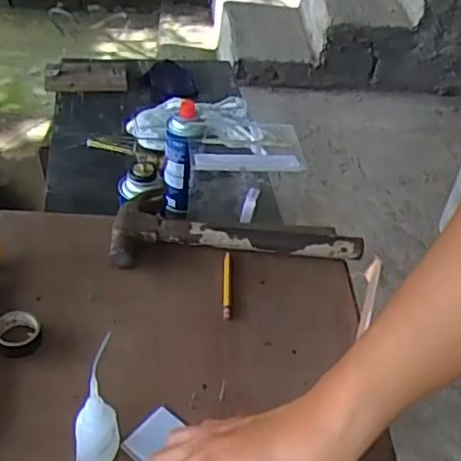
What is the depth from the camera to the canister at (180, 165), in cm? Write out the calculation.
Edge pixels: (189, 99), (170, 215)
Real size parallel to the image plane ≈ 19.8 cm
Apparent size = √((189 − 170)² + (215 − 99)²) = 118 px
Focal length ≈ 620 px
Distance from the camera = focal length × real size ÷ apparent size = 620 × 19.8 ÷ 118 = 104.0 cm
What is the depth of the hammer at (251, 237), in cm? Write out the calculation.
Edge pixels: (109, 248), (363, 238)
Real size parallel to the image plane ≈ 30.8 cm
Apparent size = √((363 − 109)² + (248 − 238)²) = 254 px
Distance from the camera = focal length × real size ÷ apparent size = 620 × 30.8 ÷ 254 = 75.2 cm
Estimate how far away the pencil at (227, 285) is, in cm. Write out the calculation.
Edge pixels: (227, 251), (227, 320)
Real size parallel to the image plane ≈ 7.8 cm
Apparent size = 320 − 251 = 69 px
Distance from the camera = focal length × real size ÷ apparent size = 620 × 7.8 ÷ 69 = 70.1 cm
